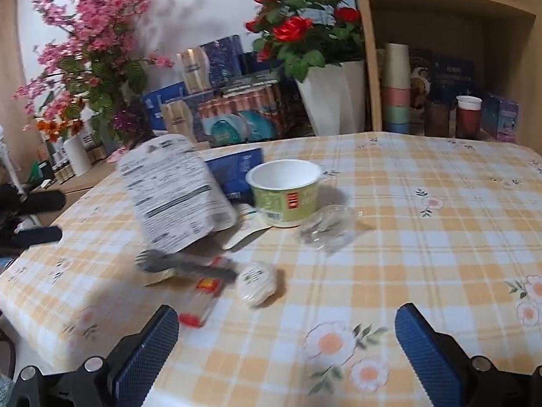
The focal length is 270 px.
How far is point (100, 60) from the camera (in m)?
0.702
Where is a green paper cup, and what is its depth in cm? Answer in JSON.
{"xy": [291, 193], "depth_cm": 28.1}
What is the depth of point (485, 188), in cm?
31.9
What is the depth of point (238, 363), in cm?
18.6
